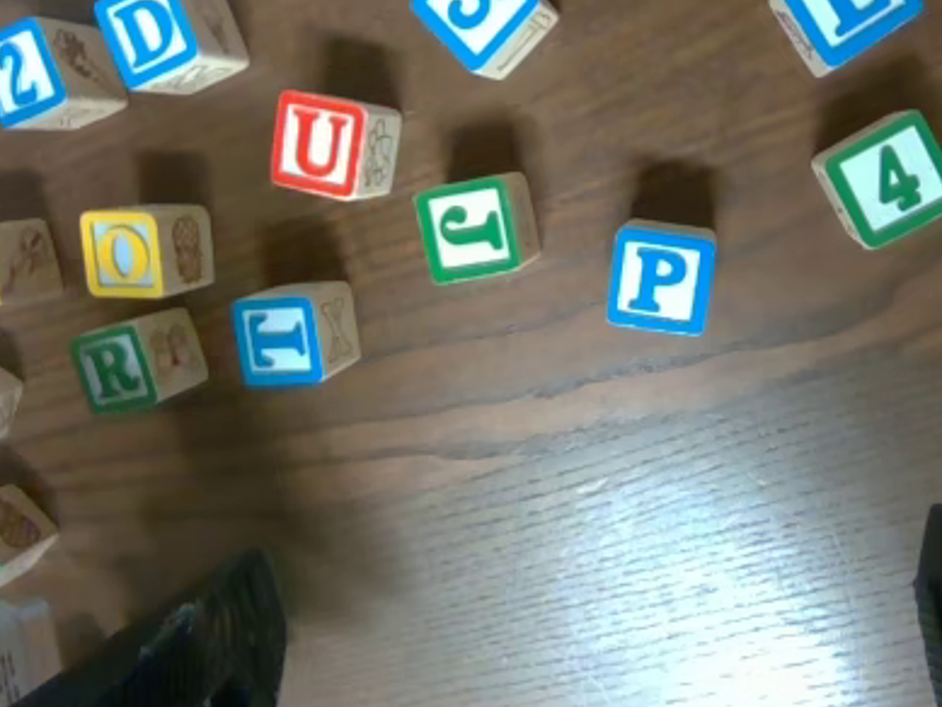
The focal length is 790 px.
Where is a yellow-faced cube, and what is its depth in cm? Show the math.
Position in the image: (144, 243)
Endpoints: (143, 206), (152, 298)
Size in the image = sqrt((152 - 143)^2 + (298 - 206)^2) = 92 px
Physical size: about 3.2 cm
Depth = focal length * physical size / size in the image = 790 * 3.2 / 92 = 27.5 cm
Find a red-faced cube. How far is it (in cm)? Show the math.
Position in the image: (337, 136)
Endpoints: (273, 139), (395, 158)
Size in the image = sqrt((395 - 273)^2 + (158 - 139)^2) = 123 px
Physical size: about 3.9 cm
Depth = focal length * physical size / size in the image = 790 * 3.9 / 123 = 25.0 cm
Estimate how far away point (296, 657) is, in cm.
32.7
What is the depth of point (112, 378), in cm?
28.0
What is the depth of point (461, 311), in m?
0.285
